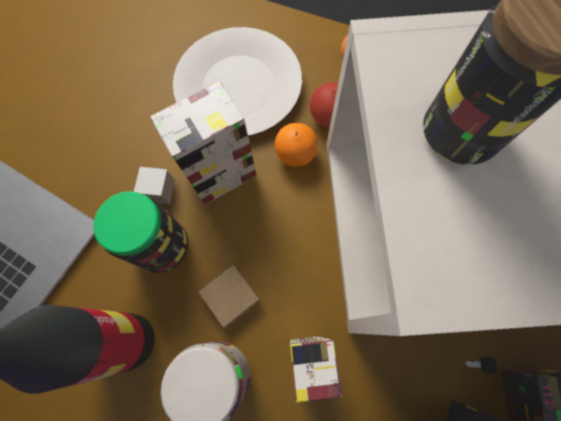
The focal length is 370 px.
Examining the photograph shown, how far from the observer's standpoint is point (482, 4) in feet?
5.901

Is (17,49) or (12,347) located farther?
(17,49)

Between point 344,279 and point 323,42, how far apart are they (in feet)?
1.380

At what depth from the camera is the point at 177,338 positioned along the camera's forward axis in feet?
1.686

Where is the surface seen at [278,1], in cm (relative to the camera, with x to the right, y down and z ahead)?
(-1.1, -103.5, 183.7)

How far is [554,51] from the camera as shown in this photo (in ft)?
0.621

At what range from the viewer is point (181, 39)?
67.1 cm

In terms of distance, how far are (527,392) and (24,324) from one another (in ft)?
1.743

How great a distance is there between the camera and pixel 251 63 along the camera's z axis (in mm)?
646

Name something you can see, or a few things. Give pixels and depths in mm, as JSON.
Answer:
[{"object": "jar", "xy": [140, 232], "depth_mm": 425}, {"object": "box", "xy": [208, 141], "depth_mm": 426}, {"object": "block", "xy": [155, 184], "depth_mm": 541}]

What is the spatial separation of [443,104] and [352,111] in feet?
0.709

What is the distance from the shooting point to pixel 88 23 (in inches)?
27.09

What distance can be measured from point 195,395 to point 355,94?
383 millimetres

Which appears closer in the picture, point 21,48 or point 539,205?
point 539,205

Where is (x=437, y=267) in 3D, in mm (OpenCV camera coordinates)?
(121, 43, 284)

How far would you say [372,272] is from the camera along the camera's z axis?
1.700 ft

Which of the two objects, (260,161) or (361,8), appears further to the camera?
(361,8)

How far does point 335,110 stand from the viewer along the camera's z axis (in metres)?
0.487
